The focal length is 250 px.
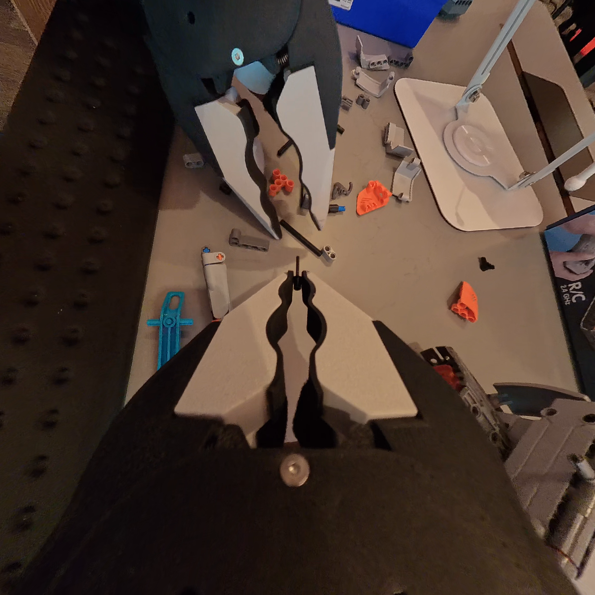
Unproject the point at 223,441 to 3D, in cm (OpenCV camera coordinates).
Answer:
(-1.7, 3.3, 5.7)

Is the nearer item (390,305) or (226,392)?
(226,392)

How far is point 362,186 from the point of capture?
0.264 metres

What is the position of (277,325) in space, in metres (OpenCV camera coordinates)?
(-0.008, 0.011, 0.101)

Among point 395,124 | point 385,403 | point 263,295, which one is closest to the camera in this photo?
point 385,403

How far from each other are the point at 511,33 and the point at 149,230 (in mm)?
416

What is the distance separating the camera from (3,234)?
0.150 meters

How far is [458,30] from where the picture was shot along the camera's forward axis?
0.411 metres

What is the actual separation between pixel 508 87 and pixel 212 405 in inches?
24.13

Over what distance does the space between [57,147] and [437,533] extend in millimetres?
270

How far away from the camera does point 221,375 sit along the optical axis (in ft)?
0.240

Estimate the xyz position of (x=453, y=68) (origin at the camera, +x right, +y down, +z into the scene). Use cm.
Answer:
(23.3, -34.4, 37.4)

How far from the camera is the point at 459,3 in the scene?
0.391 m

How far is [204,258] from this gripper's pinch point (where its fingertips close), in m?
0.071

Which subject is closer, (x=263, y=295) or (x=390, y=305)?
(x=263, y=295)

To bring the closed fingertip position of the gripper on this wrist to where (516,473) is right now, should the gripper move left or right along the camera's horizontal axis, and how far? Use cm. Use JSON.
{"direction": "right", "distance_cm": 9.9}

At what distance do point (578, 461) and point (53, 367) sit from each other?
25.0cm

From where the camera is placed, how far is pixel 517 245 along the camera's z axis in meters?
0.300

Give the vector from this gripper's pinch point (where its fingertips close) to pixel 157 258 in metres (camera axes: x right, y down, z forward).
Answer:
(-0.107, -0.015, 0.037)

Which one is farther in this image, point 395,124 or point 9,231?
point 395,124

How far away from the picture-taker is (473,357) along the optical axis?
23.8 cm

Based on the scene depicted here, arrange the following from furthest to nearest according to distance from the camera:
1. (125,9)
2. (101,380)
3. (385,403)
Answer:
1. (125,9)
2. (101,380)
3. (385,403)

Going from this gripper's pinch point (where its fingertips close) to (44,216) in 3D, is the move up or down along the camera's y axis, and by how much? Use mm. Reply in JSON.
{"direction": "up", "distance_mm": 36}

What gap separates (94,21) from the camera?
0.684ft

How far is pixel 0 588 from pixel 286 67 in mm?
284

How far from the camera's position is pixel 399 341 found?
3.40 inches

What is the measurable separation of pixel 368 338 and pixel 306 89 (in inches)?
5.30
